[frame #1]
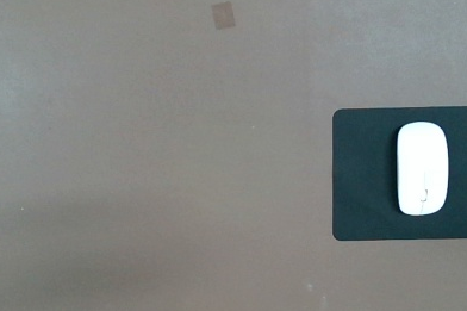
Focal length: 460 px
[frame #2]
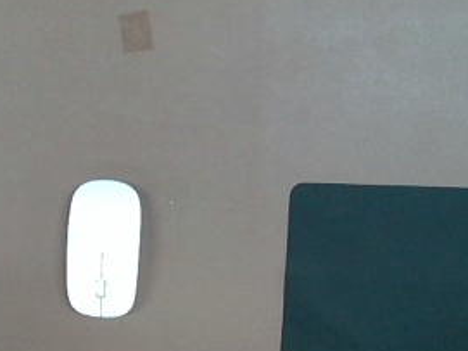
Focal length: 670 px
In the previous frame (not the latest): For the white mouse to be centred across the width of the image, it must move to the left.
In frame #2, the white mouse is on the left.
